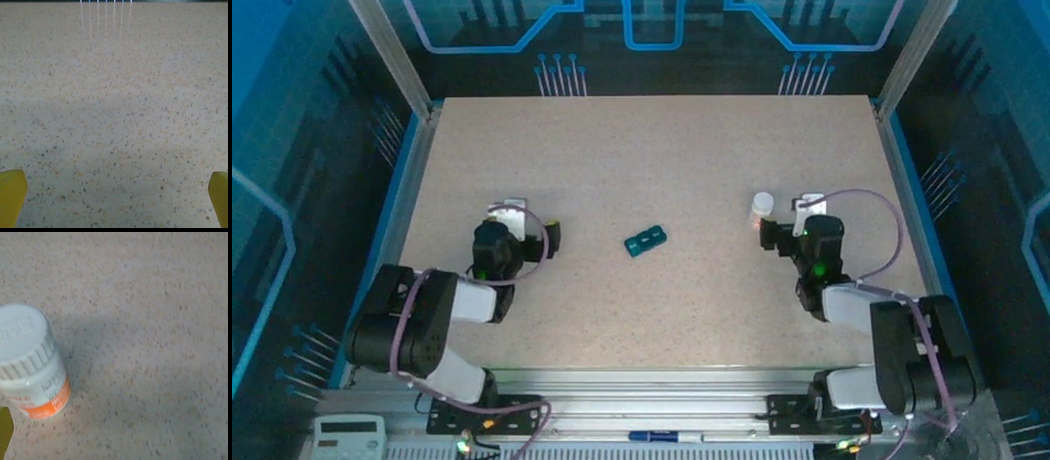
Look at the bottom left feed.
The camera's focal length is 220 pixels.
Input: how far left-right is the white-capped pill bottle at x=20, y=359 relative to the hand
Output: left: 4.7 centimetres
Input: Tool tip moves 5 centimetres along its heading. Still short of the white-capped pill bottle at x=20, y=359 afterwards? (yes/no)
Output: no
